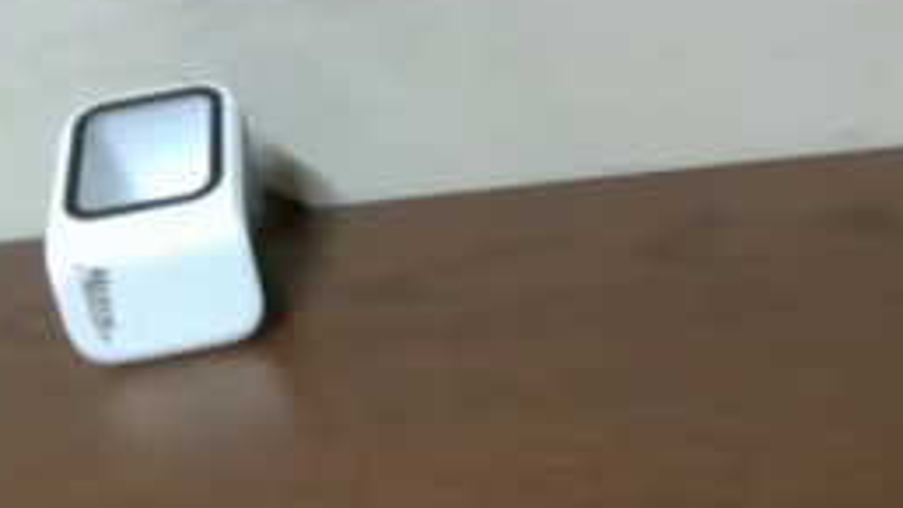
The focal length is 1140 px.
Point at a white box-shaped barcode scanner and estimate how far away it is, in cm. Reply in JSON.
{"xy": [148, 236], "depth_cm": 47.3}
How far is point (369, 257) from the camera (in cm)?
55.8
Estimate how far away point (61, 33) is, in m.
0.585
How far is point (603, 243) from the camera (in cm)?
52.9
